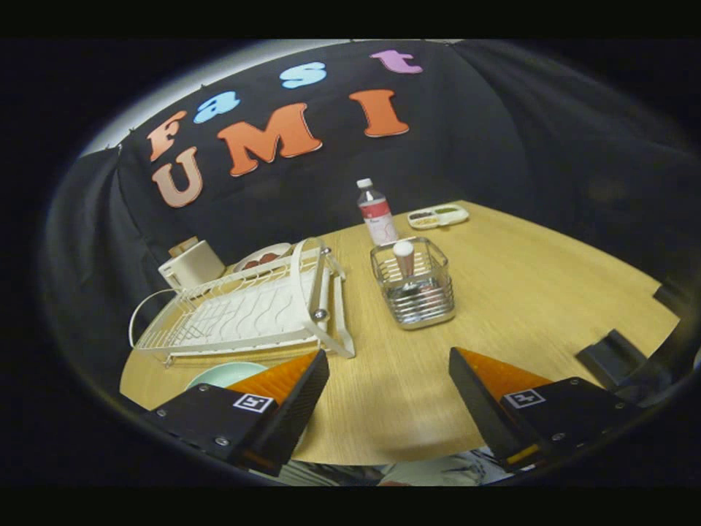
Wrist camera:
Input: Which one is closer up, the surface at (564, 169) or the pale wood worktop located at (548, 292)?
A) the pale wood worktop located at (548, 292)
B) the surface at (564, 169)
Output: A) the pale wood worktop located at (548, 292)
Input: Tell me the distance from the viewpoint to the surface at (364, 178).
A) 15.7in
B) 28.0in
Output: B) 28.0in
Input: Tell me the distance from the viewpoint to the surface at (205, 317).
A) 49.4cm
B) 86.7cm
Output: A) 49.4cm
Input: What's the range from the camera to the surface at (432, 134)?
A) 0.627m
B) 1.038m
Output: A) 0.627m
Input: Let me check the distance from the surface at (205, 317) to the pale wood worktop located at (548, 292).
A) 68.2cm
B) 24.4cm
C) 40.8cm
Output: A) 68.2cm
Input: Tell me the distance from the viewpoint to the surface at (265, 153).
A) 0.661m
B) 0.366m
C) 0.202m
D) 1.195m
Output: A) 0.661m
